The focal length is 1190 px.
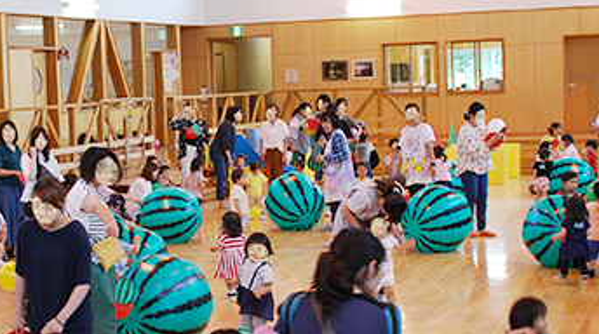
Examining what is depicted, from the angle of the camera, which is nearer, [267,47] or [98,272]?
[98,272]

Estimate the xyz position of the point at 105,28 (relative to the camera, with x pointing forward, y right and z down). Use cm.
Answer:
(2323, -380, -271)

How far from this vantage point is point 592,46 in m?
26.6

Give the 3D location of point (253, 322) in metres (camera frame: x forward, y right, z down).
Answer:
(8.92, -0.35, 1.17)

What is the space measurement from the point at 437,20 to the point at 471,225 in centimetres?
1328

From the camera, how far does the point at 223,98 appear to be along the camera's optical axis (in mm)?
28237

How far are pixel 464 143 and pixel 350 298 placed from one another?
34.6ft

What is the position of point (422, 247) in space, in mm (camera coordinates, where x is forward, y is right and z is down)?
(14424, 1449, 974)

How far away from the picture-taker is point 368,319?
162 inches

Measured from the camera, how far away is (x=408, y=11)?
27.0 metres

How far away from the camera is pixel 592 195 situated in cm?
1333

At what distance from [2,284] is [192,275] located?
3118 millimetres

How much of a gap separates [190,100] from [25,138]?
643 cm

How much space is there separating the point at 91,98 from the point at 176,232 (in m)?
8.50

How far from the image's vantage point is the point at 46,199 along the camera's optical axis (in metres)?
6.34

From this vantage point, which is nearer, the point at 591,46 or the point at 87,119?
the point at 87,119

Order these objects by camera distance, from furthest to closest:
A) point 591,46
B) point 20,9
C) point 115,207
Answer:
point 591,46 > point 20,9 > point 115,207

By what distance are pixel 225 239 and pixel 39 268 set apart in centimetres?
390

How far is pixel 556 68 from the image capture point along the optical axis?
26.5 metres

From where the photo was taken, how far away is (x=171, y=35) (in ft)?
89.9

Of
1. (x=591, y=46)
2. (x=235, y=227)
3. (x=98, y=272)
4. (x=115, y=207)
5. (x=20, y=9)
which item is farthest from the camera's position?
(x=591, y=46)

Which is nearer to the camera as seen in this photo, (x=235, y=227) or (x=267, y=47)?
(x=235, y=227)

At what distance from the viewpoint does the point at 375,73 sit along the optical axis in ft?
90.3
